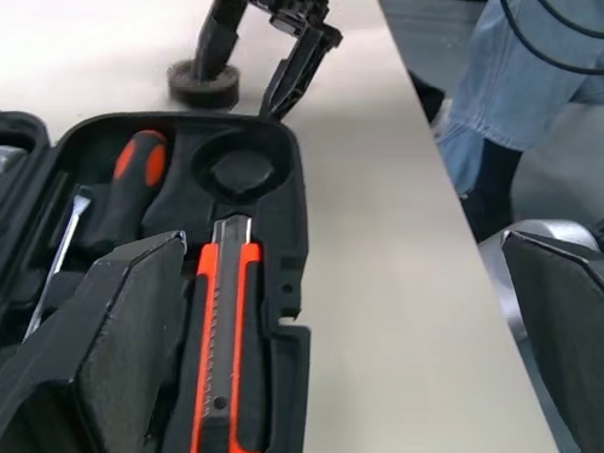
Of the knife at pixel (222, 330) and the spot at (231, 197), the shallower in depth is the knife at pixel (222, 330).
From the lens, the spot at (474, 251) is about 251 millimeters away.
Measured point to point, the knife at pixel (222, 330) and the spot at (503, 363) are 125 millimeters apart.
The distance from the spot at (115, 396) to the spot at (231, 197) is 190 millimeters.
